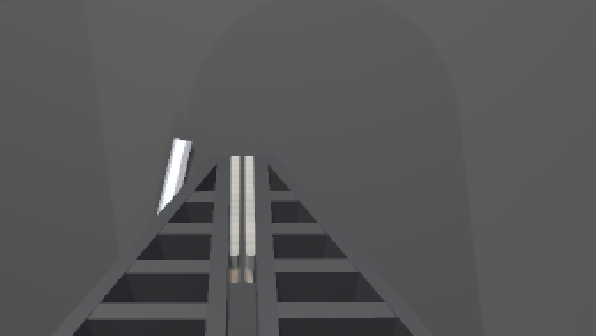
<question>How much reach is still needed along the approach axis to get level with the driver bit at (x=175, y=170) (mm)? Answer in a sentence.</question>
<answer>The approach depth from the fingertips to the driver bit at (x=175, y=170) is about 87mm.</answer>
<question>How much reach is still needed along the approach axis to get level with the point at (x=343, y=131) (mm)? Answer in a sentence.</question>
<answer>The approach depth from the fingertips to the point at (x=343, y=131) is about 94mm.</answer>
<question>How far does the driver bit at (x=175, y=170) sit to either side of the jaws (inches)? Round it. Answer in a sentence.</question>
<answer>The TCP must translate sideways to align with the driver bit at (x=175, y=170), by 1in to the left.</answer>
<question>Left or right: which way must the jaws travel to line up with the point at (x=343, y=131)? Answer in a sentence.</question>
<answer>Horizontally, the point at (x=343, y=131) is offset from the gripper to the right.</answer>
